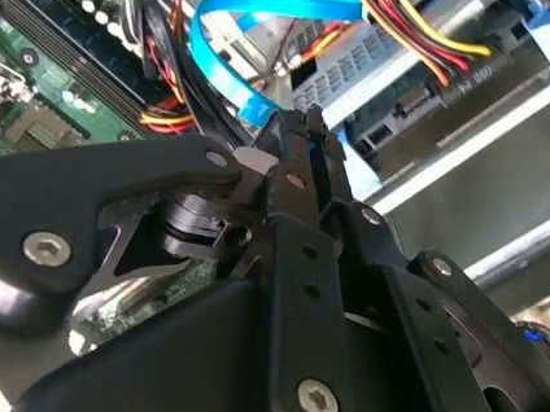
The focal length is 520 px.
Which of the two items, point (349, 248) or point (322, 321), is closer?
point (322, 321)

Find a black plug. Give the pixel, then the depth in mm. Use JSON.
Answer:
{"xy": [479, 70], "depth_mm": 159}

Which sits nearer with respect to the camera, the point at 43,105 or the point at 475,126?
the point at 475,126

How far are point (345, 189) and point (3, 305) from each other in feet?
0.29

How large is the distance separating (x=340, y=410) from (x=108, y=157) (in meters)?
0.06

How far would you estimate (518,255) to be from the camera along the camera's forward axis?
0.637ft

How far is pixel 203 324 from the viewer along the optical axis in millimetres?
75

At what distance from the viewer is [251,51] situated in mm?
313

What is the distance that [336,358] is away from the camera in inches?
2.83

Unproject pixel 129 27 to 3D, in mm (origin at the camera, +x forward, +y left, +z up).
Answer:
(239, 69, 85)

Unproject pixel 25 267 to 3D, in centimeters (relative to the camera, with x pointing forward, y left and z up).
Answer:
(6.5, 3.2, -0.8)

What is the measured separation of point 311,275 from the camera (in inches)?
3.39

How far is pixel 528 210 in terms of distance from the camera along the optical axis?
222mm

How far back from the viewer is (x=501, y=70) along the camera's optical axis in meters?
0.17

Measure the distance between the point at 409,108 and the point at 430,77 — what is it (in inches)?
0.50

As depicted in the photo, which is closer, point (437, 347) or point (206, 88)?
point (437, 347)

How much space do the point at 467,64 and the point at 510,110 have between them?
2.7 cm

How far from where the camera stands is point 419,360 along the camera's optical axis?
79mm
